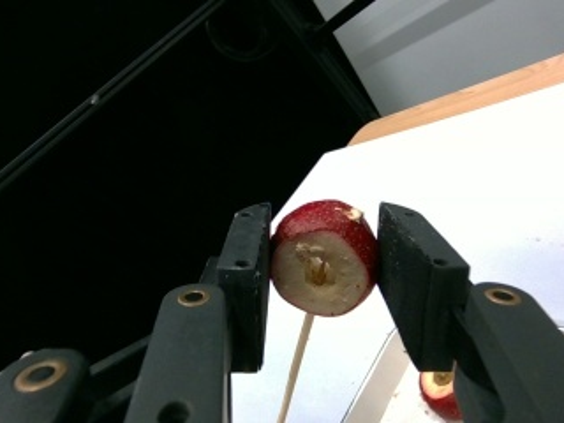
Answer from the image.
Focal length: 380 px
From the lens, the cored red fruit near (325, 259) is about 0.09 m away.
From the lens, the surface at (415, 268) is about 0.08 m away.
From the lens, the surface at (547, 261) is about 0.21 m away.
